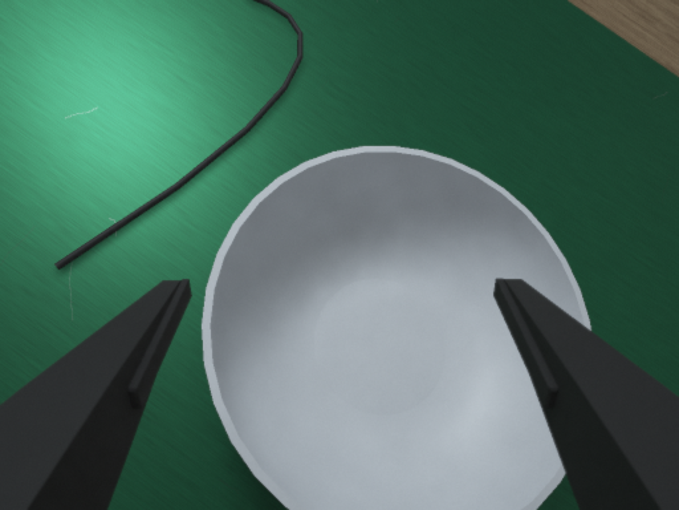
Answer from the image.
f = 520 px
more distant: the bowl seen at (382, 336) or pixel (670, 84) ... Pixel (670, 84).
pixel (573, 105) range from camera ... 33.3 centimeters.
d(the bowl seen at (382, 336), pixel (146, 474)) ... 11.6 centimeters.
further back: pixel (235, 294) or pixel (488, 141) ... Pixel (488, 141).
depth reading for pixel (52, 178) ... 24.4 centimeters.
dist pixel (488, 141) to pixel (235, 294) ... 17.9 centimeters.
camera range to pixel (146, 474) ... 21.0 centimeters.
